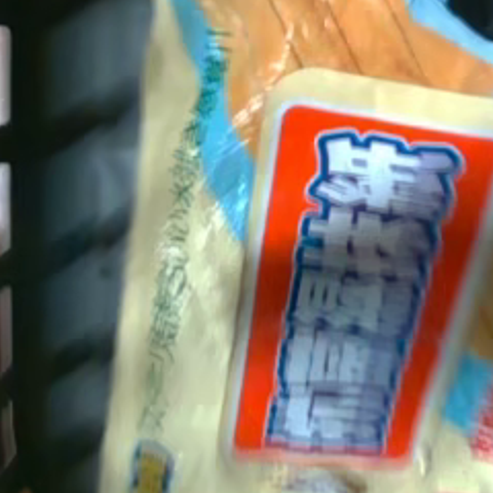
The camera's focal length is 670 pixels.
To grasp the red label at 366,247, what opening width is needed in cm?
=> 4.5
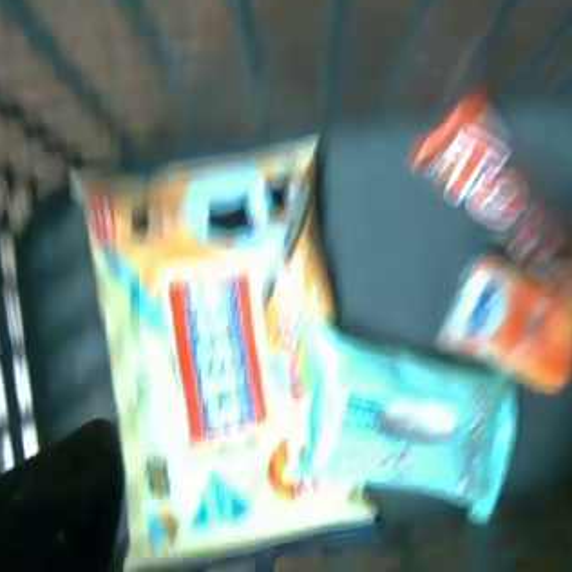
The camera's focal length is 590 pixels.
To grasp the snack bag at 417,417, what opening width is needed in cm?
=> 7.4
